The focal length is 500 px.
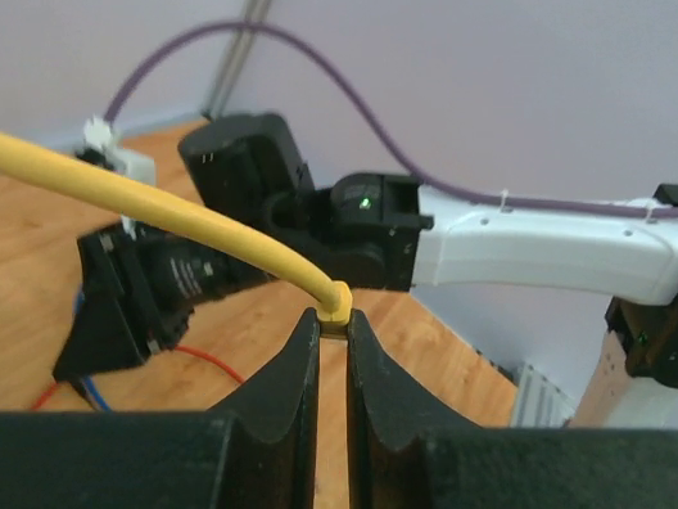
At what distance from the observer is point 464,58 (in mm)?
718

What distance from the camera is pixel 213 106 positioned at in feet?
2.996

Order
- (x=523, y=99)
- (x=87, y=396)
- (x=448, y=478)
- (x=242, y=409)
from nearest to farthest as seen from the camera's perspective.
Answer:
(x=448, y=478), (x=242, y=409), (x=87, y=396), (x=523, y=99)

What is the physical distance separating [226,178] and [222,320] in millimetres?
332

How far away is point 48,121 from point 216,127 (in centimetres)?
41.4

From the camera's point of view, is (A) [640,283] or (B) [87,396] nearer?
(A) [640,283]

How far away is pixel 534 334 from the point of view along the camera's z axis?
0.850 metres

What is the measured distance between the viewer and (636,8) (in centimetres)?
60.9

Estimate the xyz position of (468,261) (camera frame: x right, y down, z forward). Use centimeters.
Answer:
(8.6, 0.5, 33.5)

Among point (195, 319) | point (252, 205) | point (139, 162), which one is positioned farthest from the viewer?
point (195, 319)

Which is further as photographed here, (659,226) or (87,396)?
(87,396)

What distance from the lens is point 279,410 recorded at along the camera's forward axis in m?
0.077

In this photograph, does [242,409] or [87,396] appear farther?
[87,396]

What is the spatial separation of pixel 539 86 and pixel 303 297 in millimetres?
440

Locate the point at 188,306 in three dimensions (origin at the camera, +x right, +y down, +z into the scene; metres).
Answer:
(-0.109, 0.038, 0.362)

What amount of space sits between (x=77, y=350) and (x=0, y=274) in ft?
0.694

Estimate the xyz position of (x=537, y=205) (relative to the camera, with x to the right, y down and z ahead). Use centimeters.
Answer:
(13.5, -3.4, 34.0)

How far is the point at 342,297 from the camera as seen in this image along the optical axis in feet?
0.440

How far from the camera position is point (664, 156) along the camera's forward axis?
662mm

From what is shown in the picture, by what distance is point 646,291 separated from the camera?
33.5 cm

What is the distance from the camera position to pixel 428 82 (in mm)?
753

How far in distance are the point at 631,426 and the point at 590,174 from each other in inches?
15.95

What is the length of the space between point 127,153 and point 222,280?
11.2 cm
